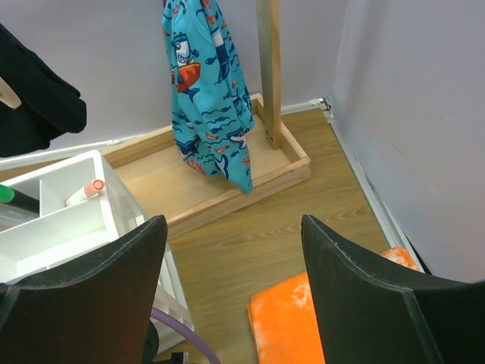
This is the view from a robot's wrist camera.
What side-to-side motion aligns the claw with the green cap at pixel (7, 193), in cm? 22.6 to the left
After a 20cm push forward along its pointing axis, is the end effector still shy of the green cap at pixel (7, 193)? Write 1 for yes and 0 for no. 0
